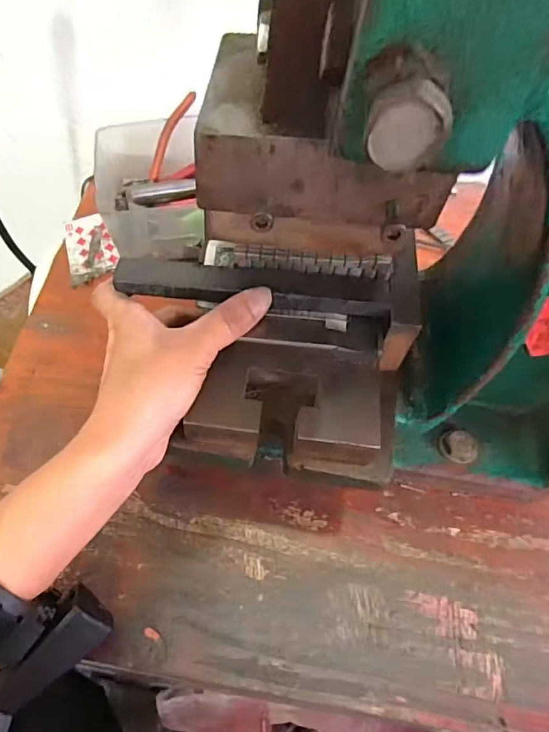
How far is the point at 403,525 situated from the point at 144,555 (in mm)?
178

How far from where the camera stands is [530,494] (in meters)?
0.341

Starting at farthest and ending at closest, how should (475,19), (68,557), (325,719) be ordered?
(325,719) → (68,557) → (475,19)

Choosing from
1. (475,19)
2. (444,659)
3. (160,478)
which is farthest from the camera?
(160,478)

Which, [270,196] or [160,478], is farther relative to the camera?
[160,478]

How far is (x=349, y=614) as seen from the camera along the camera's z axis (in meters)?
0.294

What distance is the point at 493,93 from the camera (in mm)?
133

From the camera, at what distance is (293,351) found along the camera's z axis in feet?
0.923

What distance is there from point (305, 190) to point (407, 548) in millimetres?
235

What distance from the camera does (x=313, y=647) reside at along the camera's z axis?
0.918 ft

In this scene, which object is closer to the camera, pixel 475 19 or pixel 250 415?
pixel 475 19

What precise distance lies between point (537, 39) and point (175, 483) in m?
0.292

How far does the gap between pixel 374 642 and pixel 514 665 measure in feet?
0.266

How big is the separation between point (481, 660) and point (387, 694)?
6.1 cm

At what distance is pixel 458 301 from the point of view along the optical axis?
0.326m

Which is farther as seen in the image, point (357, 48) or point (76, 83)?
point (76, 83)

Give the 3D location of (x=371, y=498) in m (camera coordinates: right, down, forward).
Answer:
(0.064, 0.097, 0.342)

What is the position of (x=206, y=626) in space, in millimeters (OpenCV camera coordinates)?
(-43, 164, 277)

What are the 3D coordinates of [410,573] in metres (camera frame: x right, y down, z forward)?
(0.085, 0.138, 0.315)

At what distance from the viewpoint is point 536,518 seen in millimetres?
347

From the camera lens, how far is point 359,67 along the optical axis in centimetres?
12.8

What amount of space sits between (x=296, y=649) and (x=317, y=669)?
16mm

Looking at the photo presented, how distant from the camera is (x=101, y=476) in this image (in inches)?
8.71
